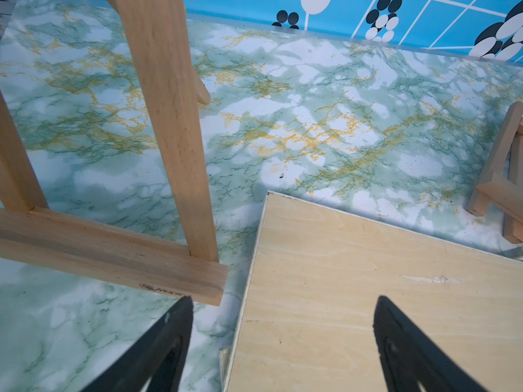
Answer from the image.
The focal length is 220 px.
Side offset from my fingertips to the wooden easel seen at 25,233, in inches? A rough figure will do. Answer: Left: 7 inches.
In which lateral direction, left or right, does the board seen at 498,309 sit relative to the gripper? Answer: Right.
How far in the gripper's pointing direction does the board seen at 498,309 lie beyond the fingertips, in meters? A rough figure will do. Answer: 0.12 meters.
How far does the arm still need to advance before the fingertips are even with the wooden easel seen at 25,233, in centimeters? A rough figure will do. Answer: 7 centimeters.
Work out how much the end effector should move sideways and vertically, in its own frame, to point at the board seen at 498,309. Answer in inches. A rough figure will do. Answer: Right: 11 inches and down: 7 inches.
